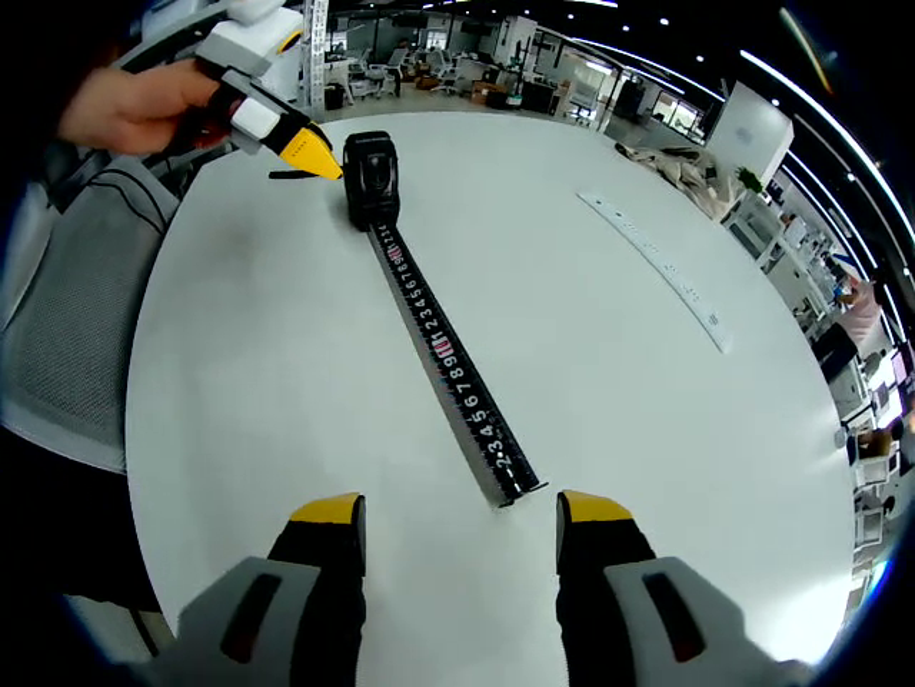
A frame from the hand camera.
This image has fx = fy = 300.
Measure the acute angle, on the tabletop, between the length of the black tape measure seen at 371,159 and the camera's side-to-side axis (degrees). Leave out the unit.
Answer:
65
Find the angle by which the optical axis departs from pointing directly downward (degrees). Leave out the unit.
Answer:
34
